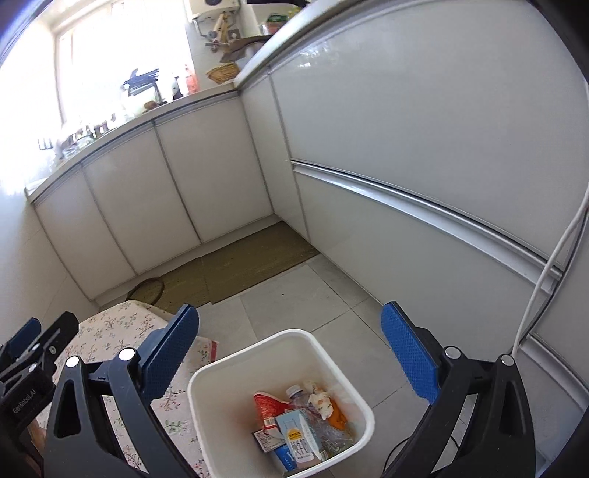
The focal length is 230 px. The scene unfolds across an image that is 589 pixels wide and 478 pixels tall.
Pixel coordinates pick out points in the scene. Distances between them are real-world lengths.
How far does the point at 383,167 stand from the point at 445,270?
0.20 metres

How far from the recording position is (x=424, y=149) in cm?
26.1

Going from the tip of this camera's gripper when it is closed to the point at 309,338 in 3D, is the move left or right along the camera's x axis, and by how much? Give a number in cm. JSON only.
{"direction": "right", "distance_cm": 2.9}

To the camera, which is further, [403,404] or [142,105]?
[142,105]

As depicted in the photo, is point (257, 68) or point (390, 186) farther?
point (257, 68)

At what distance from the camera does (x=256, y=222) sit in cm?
117.4

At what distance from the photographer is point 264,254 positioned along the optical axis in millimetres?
1025

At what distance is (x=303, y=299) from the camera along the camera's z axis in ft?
2.47

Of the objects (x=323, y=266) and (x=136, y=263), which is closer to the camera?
(x=323, y=266)

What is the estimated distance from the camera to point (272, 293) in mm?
813

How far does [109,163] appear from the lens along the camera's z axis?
715mm

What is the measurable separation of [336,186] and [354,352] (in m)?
0.44

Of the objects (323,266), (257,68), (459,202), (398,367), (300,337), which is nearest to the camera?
(459,202)

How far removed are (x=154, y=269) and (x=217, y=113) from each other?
2.716 feet

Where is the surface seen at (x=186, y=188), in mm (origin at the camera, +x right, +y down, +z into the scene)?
(-470, -251, 933)

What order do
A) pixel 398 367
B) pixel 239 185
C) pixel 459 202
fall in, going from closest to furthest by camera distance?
pixel 459 202
pixel 398 367
pixel 239 185

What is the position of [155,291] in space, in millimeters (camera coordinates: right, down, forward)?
(-673, 239, 971)

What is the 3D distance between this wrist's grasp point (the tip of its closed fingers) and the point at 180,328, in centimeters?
6.5

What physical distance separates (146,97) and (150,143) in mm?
507

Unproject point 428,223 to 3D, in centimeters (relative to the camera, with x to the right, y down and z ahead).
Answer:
(21.7, -3.2, 30.8)

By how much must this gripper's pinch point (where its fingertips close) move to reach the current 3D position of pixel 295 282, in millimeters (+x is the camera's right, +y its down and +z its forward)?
(17, 109, 705)

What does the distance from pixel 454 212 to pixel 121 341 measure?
2.299 ft

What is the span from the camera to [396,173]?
1.094 ft

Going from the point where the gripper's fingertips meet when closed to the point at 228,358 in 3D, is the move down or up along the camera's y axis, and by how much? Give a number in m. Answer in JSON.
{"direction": "down", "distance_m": 0.147}

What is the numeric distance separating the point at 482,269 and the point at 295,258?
761 mm

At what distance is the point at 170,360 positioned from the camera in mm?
73

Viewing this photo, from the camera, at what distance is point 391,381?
444 millimetres
